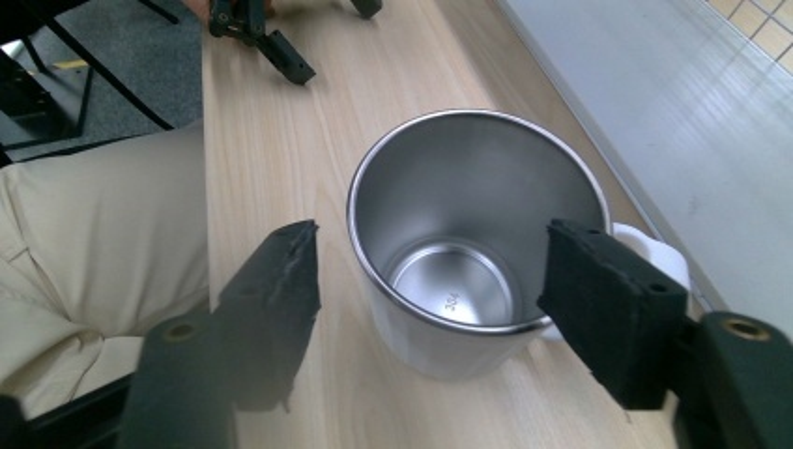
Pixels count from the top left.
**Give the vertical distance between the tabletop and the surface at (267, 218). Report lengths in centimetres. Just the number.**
0

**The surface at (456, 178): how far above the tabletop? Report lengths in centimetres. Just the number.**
6

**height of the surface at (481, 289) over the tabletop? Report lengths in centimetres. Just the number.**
2

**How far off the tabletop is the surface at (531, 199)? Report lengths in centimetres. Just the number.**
7

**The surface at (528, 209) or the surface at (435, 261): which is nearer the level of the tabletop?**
surface at (435, 261)

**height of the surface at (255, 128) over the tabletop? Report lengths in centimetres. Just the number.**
0

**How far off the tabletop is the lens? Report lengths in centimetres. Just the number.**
21

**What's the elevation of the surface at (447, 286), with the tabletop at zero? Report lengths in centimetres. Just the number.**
2

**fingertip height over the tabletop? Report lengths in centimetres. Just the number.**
11

